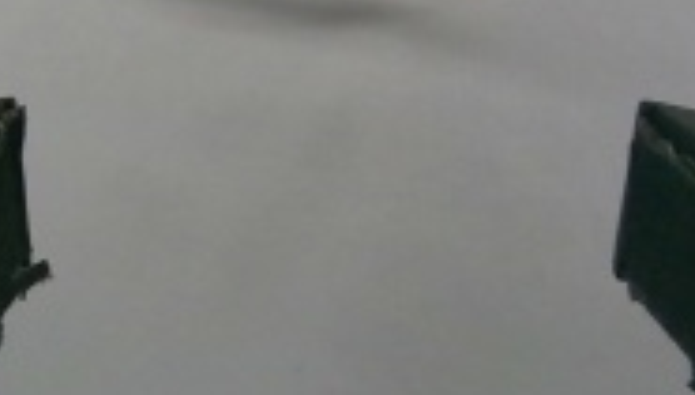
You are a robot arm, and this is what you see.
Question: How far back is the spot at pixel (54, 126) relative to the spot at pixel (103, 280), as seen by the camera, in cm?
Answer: approximately 2.7 cm

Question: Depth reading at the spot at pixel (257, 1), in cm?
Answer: approximately 22.0 cm

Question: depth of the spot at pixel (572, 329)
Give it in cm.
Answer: approximately 16.1 cm

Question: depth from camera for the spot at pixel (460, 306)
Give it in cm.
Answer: approximately 16.4 cm

